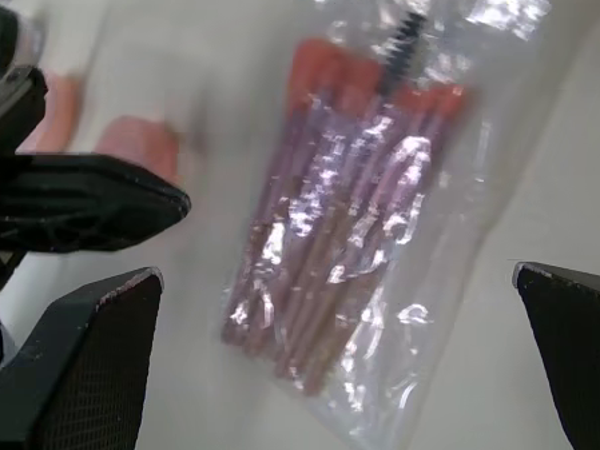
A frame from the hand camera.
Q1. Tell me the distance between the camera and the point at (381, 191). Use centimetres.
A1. 15.7

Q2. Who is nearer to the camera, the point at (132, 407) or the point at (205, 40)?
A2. point at (132, 407)

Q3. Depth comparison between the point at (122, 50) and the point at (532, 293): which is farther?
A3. point at (122, 50)

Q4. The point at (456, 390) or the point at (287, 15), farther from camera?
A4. point at (287, 15)

